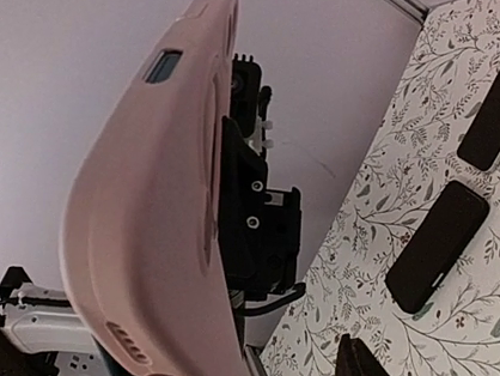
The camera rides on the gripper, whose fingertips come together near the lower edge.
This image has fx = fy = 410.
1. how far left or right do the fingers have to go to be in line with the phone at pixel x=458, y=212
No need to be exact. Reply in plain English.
Best guess: 8 inches to the right.
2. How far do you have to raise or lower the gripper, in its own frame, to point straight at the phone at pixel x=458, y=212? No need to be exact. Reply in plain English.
Move the gripper 6 inches down.
